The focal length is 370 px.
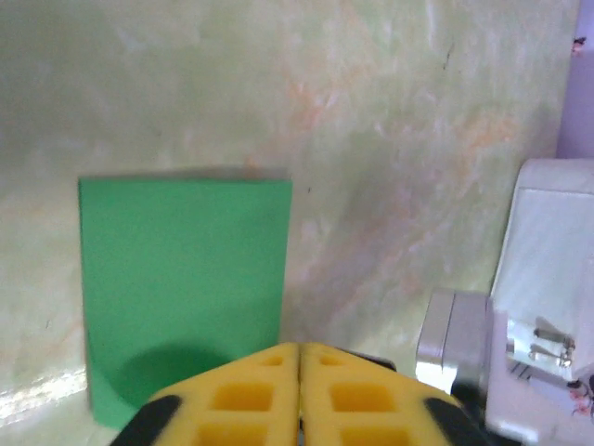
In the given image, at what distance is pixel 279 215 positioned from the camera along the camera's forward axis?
200 mm

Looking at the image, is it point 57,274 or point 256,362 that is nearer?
point 256,362

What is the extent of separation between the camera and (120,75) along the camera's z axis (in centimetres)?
13.6

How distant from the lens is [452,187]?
0.334 metres

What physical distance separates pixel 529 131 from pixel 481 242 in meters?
0.170

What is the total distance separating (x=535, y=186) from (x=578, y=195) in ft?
0.145

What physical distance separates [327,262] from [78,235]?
14.2 centimetres

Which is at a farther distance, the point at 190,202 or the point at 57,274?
the point at 190,202

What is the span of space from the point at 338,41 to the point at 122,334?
18.8cm

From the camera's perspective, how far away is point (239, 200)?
0.181 meters

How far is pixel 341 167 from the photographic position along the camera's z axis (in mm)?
228

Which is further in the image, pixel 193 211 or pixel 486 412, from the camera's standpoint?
pixel 193 211

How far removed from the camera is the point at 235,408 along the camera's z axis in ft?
0.236

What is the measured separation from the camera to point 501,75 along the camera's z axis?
36.8cm

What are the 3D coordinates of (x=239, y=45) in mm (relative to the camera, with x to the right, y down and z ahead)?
(-26, -81, 167)

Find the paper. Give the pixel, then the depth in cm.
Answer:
(181, 289), 16.7 cm

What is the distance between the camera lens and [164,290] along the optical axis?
16.2 centimetres

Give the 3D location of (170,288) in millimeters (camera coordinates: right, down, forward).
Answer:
(-57, 30, 164)

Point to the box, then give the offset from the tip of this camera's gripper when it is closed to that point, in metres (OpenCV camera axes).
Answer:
[557, 242], offset (0.290, -0.007, 0.309)
